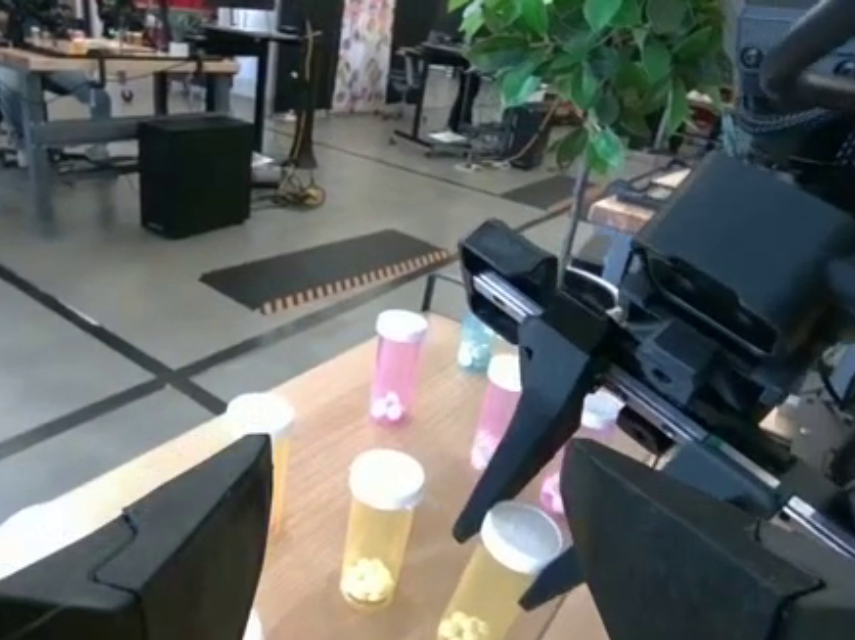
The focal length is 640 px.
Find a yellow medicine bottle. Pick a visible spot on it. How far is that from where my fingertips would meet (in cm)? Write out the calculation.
Where the fingertips would meet: pixel (430, 468), depth ≈ 11.0 cm
Yellow medicine bottle: pixel (388, 472), depth ≈ 22.8 cm
Ahead = object depth − fingertip depth = 22.8 − 11.0 = 11.8 cm
Right of the fingertips ≈ -0.4 cm
Down from the fingertips ≈ 2.2 cm
Total distance = √(ahead² + right² + down²) = √(11.8² + (-0.4)² + 2.2²) = 12.0 cm
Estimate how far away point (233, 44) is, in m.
4.047
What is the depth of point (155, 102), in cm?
389.6
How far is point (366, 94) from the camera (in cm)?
639.2
